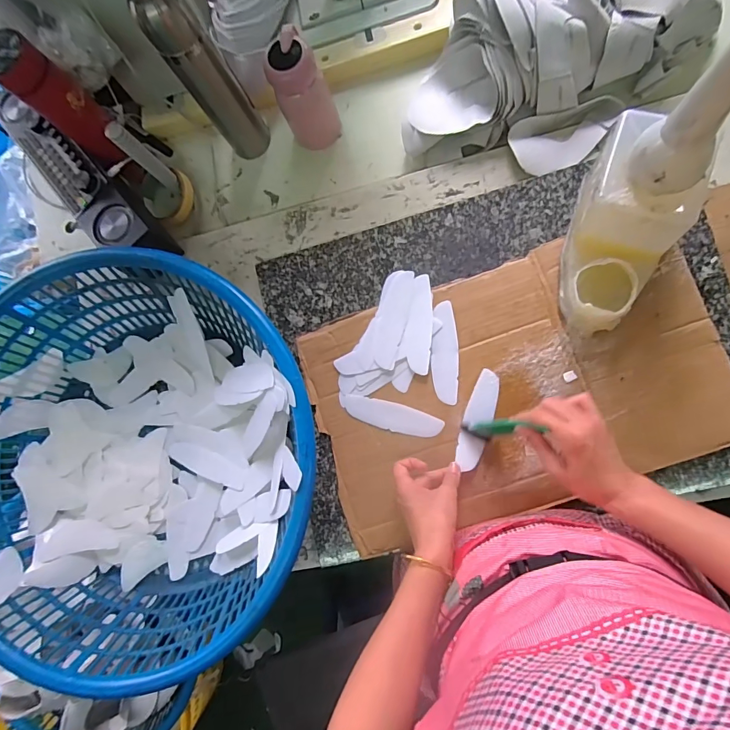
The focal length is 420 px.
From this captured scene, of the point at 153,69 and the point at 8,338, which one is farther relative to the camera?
the point at 153,69

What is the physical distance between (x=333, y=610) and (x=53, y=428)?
3.081 ft

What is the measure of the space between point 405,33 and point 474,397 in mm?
556

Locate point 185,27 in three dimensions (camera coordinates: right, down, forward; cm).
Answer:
(-20.5, -38.7, 51.8)

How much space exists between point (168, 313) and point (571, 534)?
1.966 feet

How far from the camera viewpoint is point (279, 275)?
633 millimetres

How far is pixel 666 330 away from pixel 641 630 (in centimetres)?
40.8

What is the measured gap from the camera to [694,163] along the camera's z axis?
39.9 cm

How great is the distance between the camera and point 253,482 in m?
0.585

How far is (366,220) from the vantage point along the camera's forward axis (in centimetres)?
63.7

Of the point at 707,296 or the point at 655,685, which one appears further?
the point at 707,296

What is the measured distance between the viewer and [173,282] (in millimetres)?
567

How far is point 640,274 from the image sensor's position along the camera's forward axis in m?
0.476

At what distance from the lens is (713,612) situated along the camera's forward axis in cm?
29.8

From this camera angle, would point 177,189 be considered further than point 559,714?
Yes

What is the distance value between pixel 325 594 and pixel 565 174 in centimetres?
124.6

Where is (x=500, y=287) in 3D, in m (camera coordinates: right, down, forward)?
(0.184, -0.103, 0.562)

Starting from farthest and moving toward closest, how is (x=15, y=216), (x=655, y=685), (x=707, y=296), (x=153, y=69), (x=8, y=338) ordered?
(x=15, y=216)
(x=153, y=69)
(x=8, y=338)
(x=707, y=296)
(x=655, y=685)

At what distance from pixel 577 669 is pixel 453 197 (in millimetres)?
570

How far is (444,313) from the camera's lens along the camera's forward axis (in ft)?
1.859

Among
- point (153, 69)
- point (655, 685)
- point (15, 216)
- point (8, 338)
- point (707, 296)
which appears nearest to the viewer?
point (655, 685)

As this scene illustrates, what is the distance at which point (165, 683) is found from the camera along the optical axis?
0.467m

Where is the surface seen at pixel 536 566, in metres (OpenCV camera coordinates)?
(0.160, 0.188, 0.370)
